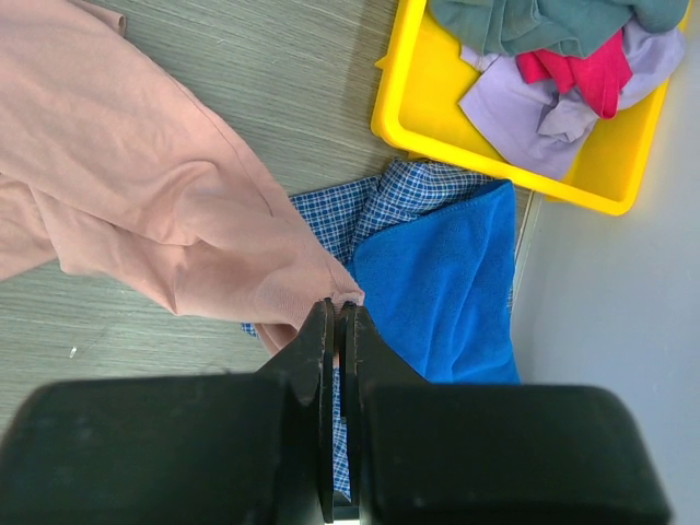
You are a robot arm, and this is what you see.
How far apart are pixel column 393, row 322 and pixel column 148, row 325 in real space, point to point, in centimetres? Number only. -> 18.1
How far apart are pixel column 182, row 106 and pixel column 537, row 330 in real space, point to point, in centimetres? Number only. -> 38.8
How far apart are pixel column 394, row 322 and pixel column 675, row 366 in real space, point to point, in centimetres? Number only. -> 21.5
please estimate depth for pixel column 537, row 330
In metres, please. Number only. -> 0.444
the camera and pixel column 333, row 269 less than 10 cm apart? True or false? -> false
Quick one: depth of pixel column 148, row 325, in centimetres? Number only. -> 31.3
